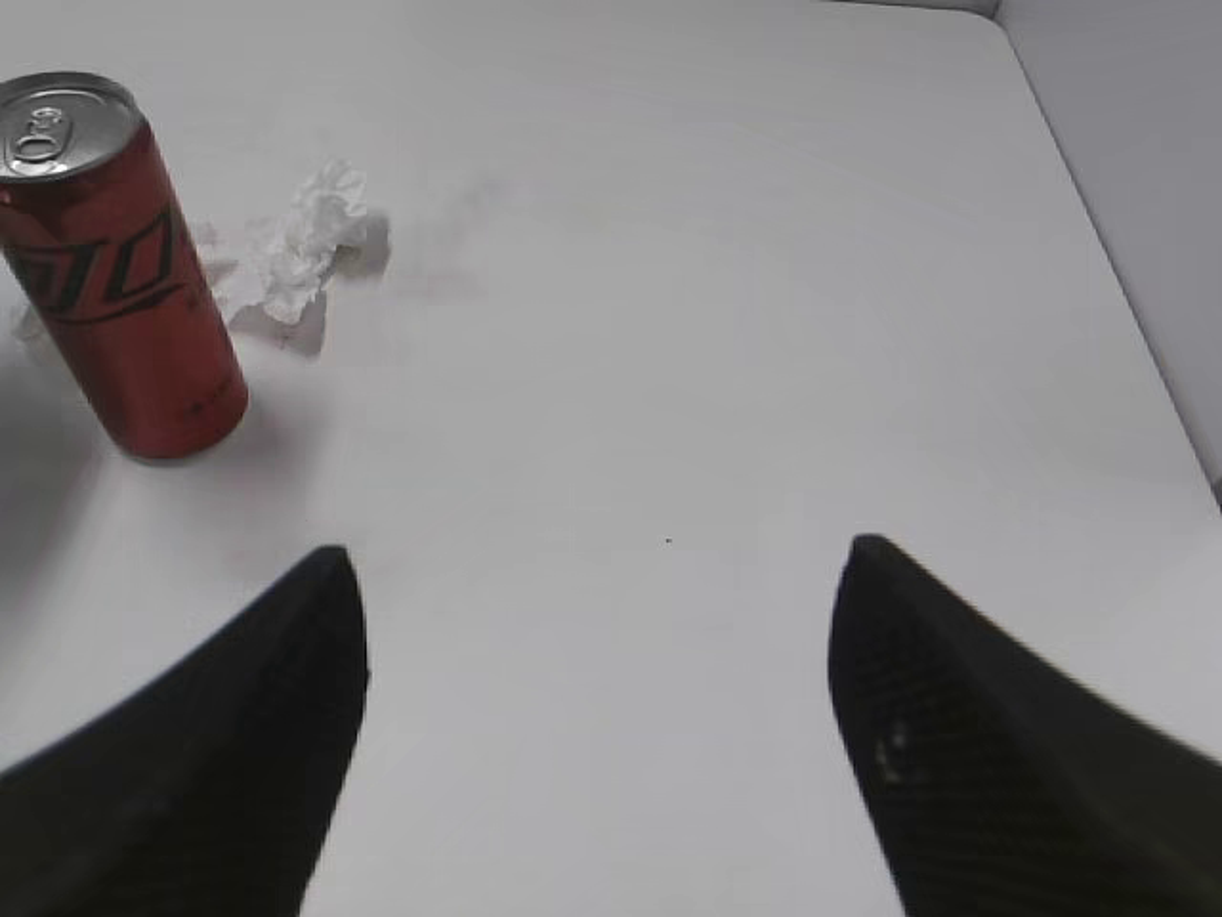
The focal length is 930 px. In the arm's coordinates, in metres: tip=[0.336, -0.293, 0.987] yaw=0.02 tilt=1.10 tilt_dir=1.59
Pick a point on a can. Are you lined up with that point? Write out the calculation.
Can: at (96, 239)
Going straight down, the gripper lands: below the picture
Offset right in the picture: about -0.152 m
Offset up in the picture: about 0.172 m
Picture right, in the arm's axes = (cos(yaw), sin(yaw)) = (cos(0.02), sin(0.02)) = (1.000, 0.020)
Picture up, in the arm's axes = (-sin(yaw), cos(yaw)) = (-0.020, 1.000)
Move = offset right * picture right + offset up * picture up = -0.152 * (1.000, 0.020) + 0.172 * (-0.020, 1.000) = (-0.155, 0.169) m
Target = tip + move = (0.336, -0.293) + (-0.155, 0.169) = (0.181, -0.124) m
Length of the move = sqrt((-0.155)^2 + 0.169^2) = 0.229 m
Lined up (within 0.02 m)? 0.229 >= 0.02, so no
